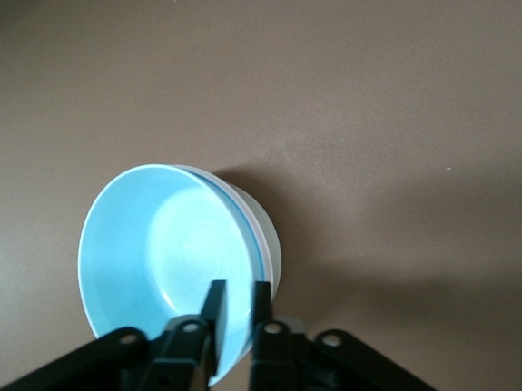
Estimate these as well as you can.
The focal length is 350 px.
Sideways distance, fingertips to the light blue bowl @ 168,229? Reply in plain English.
Centering the tool tip on the light blue bowl @ 168,229 calls for a sideways translation of 5.5 cm left.
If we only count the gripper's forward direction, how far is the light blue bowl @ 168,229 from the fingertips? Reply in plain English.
Ignoring sideways offset, the light blue bowl @ 168,229 is ahead of the fingertips along the gripper's axis by 8.0 cm.
